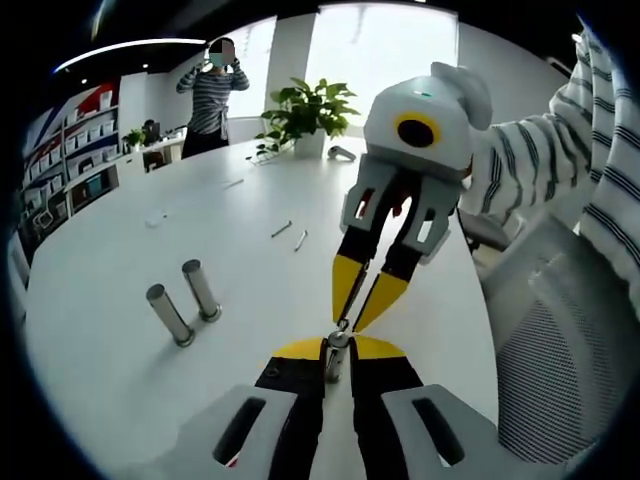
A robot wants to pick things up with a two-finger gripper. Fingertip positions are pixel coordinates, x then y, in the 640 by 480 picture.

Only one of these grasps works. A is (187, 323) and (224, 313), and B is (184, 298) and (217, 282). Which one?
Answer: B

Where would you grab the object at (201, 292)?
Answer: [[182, 299], [219, 282]]

